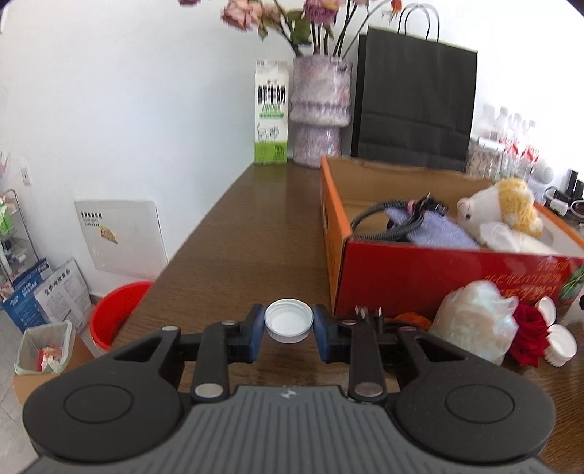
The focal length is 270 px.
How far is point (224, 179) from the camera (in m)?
0.723
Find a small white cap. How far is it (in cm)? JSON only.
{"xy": [288, 321], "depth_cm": 13.3}
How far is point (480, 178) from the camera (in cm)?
34.8
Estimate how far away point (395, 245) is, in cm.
16.0
